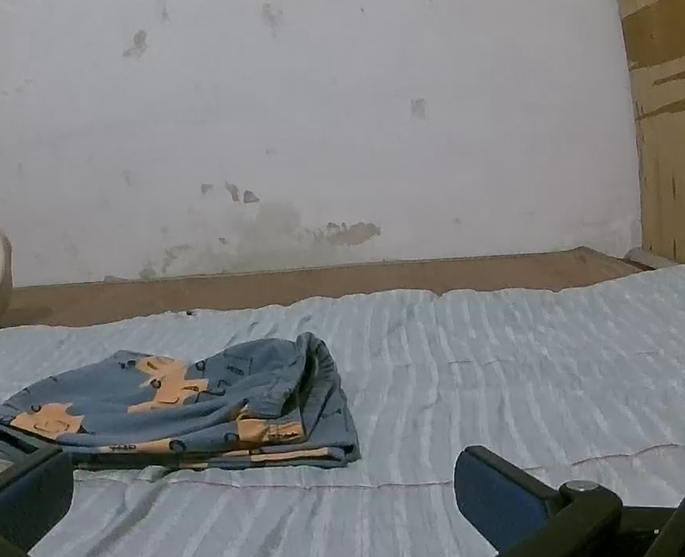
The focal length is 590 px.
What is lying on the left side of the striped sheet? It is a folded piece of patterned clothing.
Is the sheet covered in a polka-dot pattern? No, it has stripes.
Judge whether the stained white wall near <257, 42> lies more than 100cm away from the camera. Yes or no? Yes.
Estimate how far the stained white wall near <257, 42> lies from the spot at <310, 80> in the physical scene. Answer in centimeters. 18cm.
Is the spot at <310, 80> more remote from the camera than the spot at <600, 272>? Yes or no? Yes.
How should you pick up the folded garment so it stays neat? Grip all the folded layers together and lift gently so it doesn't come unfolded.
